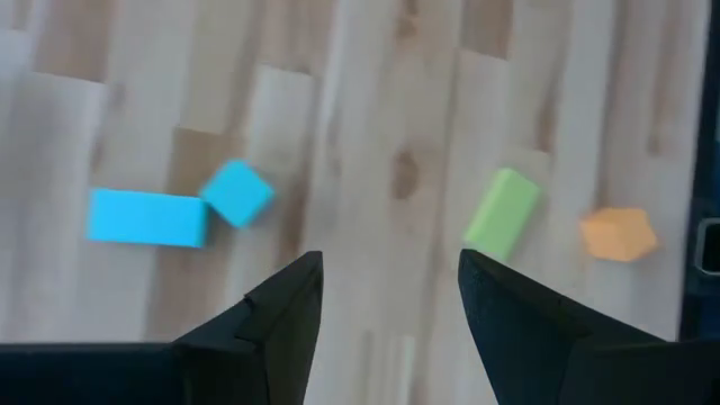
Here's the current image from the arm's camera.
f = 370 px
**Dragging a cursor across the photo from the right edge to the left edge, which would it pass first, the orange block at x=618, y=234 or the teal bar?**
the orange block

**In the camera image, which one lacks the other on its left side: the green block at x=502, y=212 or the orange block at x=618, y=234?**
the green block

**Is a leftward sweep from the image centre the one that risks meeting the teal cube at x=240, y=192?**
yes

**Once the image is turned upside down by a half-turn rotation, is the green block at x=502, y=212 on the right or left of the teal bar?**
left

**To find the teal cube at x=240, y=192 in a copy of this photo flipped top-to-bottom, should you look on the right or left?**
left

